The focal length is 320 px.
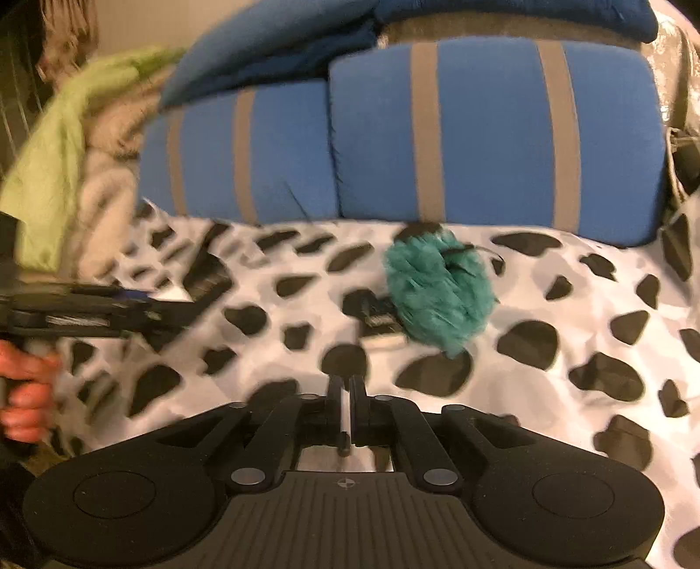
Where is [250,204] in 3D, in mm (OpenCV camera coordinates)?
(-203, -215, 665)

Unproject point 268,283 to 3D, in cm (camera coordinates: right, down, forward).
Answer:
(-11.9, -3.2, 49.8)

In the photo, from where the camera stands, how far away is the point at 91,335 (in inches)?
5.79

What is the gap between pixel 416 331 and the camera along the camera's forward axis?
1.104ft

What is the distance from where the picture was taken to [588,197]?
14.68 inches

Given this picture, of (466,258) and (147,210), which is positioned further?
(147,210)

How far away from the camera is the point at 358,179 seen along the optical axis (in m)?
0.561

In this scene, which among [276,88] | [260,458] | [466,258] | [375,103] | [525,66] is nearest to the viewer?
[260,458]

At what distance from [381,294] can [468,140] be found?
0.274m

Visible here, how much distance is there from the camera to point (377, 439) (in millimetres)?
91

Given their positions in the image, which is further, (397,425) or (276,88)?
(276,88)

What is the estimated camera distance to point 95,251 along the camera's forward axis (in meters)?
0.668

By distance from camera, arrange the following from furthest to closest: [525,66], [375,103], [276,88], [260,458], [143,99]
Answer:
[143,99] > [276,88] > [375,103] > [525,66] > [260,458]

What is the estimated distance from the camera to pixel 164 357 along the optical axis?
1.351ft

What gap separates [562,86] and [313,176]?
477 millimetres

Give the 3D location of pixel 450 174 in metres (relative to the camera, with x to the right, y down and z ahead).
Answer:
(0.166, -0.204, 0.470)

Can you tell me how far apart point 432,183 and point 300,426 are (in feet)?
1.608

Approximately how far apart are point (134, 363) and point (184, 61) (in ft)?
2.470

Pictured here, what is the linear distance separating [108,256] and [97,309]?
728mm

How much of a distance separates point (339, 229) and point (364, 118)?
208 mm

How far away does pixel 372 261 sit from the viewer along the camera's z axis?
1.672ft

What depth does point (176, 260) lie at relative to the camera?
0.695 m
